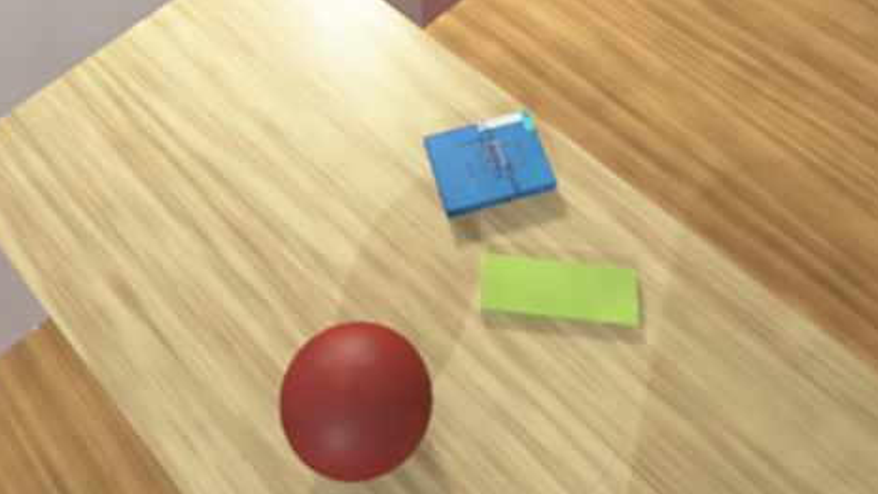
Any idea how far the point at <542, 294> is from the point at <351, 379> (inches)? 4.6
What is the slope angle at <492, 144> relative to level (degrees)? 0
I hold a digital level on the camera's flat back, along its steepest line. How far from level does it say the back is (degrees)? 20
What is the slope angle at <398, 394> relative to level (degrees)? 39
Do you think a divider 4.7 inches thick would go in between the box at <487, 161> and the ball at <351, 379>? nope
